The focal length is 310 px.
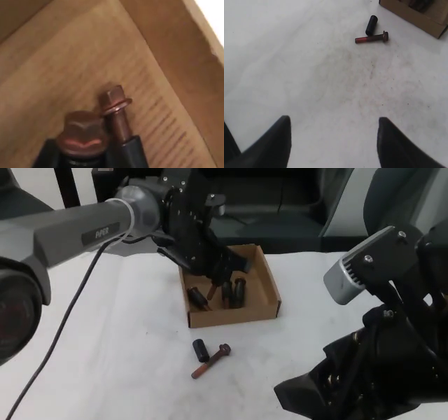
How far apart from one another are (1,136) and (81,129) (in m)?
0.09

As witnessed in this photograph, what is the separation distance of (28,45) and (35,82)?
2.3 cm

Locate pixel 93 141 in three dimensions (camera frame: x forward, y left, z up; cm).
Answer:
(10.2, 0.6, -1.9)

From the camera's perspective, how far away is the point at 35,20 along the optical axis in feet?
0.61

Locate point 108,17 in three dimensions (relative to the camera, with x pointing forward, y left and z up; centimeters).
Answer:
(20.2, 0.2, 4.4)

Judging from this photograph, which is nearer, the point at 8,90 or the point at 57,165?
the point at 57,165

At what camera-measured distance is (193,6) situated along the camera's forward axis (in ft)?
0.53

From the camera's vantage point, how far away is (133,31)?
206 mm

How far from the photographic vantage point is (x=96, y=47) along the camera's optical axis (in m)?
0.20

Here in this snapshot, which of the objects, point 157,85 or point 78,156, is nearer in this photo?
point 78,156

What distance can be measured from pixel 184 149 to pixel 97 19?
0.10m

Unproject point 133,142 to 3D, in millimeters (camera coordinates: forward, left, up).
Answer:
(176, -12, -33)

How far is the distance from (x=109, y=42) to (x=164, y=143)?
0.07 metres

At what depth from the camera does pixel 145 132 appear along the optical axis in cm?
20.0

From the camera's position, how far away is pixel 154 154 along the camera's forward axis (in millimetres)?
200

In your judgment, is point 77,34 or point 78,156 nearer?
point 78,156

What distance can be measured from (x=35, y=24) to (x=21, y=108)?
0.05m

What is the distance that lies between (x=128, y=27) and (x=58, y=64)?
0.174ft

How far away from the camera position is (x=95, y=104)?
191mm

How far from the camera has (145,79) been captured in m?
0.20

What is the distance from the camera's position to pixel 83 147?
0.327ft
